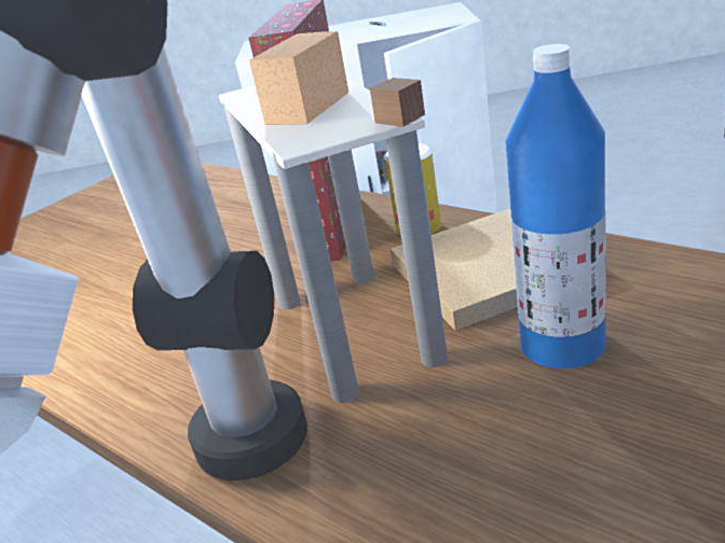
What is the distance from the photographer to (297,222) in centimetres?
63.7

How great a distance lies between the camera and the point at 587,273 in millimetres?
673

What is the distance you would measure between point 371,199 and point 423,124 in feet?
1.780

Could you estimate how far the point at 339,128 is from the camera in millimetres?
638

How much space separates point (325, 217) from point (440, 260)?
0.572 ft

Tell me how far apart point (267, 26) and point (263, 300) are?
1.411ft

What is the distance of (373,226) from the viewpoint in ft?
3.541

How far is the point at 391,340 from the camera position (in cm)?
81.8

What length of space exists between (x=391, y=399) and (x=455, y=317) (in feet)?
0.433

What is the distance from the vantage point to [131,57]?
1.101 ft

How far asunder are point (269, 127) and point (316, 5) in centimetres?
38.2

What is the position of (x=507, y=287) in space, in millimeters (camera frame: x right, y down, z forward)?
(167, 18, 824)

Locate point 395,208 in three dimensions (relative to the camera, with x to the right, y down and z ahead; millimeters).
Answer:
(46, -89, 1012)

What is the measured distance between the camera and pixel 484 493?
60.4cm

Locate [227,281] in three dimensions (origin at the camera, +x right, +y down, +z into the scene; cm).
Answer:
(-11.0, 0.8, 58.3)

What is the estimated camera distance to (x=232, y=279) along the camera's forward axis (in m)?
0.583

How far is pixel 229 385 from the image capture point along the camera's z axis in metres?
0.638
